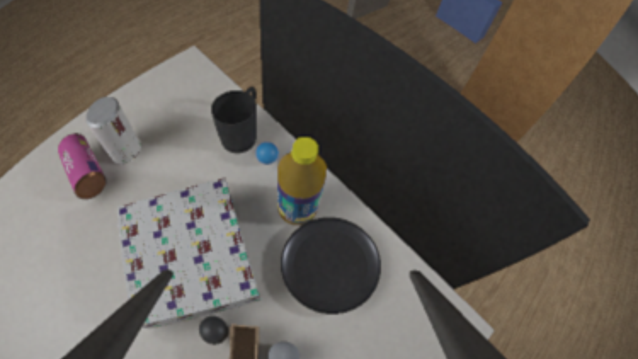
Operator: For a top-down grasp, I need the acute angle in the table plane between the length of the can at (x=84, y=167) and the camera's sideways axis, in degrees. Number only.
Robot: 45
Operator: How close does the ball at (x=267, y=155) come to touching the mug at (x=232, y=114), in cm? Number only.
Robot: 1.6
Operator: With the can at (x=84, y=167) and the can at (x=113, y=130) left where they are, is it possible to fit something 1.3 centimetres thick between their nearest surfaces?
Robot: yes
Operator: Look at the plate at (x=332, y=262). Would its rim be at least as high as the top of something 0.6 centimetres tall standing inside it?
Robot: yes
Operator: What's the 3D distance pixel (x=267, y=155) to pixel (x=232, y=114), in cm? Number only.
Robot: 11.5
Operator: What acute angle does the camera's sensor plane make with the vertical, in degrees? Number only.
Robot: 61
